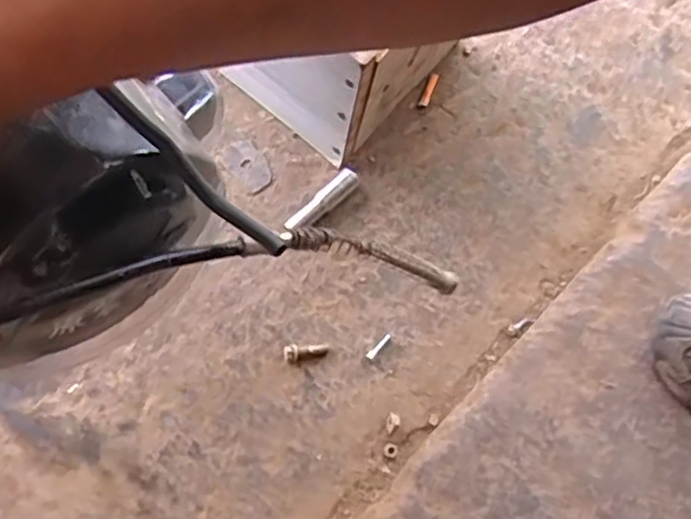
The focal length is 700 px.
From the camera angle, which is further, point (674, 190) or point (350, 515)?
point (674, 190)

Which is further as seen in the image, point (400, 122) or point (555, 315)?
point (400, 122)

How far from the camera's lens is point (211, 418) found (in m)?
0.565

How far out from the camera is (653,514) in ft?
1.783

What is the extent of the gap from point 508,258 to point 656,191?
0.160m

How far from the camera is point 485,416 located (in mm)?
563

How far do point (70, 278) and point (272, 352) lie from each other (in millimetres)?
306

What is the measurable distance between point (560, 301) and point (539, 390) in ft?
0.276

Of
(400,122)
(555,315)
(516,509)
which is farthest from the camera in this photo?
(400,122)

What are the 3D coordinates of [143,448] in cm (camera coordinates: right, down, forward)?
(-16.1, 15.0, 55.1)

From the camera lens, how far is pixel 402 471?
0.557 metres

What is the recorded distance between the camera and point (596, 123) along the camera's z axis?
2.313 ft

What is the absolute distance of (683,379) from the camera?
1.850ft

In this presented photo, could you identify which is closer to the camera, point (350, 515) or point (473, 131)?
point (350, 515)

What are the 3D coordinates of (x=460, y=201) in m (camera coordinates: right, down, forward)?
(0.108, -0.054, 0.658)

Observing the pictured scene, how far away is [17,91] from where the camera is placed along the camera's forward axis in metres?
0.175

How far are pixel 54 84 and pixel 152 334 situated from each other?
1.403 feet

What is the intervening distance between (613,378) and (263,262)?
31.2cm

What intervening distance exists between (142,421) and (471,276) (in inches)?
12.13

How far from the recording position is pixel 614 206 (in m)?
0.667

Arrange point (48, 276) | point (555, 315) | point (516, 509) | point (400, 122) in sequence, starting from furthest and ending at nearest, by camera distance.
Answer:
point (400, 122), point (555, 315), point (516, 509), point (48, 276)

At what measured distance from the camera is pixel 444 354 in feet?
1.973

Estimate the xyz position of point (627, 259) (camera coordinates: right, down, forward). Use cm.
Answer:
(25.0, 0.0, 62.2)
